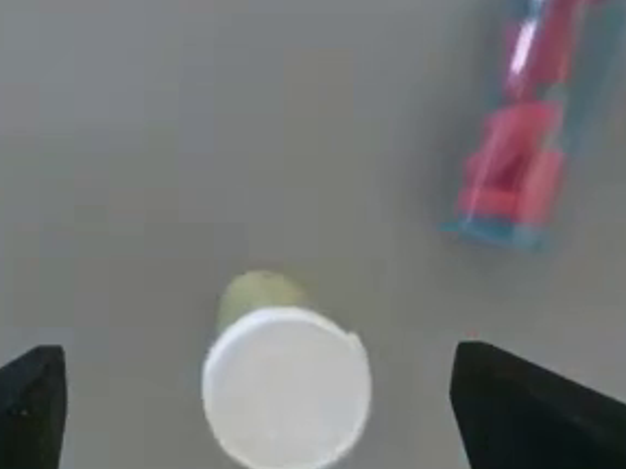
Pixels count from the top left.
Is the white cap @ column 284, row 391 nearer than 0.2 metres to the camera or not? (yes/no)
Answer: yes
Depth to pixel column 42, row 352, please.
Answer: about 0.099 metres
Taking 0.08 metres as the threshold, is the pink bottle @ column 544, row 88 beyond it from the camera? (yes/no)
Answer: yes
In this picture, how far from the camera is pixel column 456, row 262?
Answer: about 0.168 metres
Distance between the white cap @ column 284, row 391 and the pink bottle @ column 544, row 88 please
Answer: about 0.086 metres
